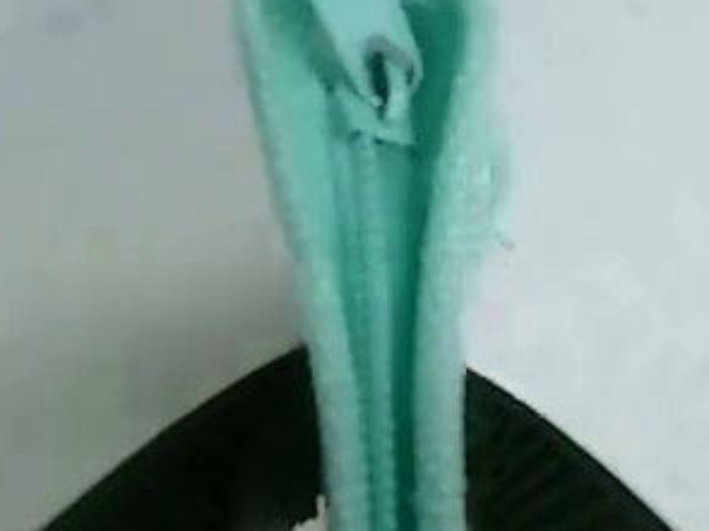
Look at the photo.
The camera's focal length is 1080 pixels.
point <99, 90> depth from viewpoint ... 12.8in
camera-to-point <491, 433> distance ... 5.0in
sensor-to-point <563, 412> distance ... 11.5in
